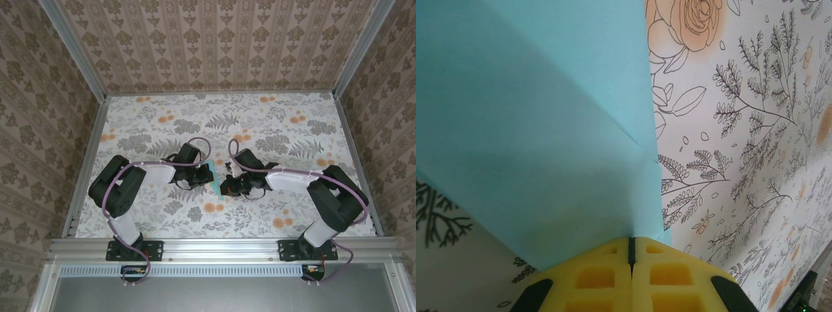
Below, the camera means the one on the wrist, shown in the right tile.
Question: Aligning with the turquoise paper at (534, 117). Lateral correction? Vertical correction?
A: right: 2.4 cm, up: 5.4 cm B: left: 2.4 cm, up: 5.4 cm C: right: 2.4 cm, down: 5.4 cm D: left: 2.4 cm, down: 5.4 cm
Answer: B

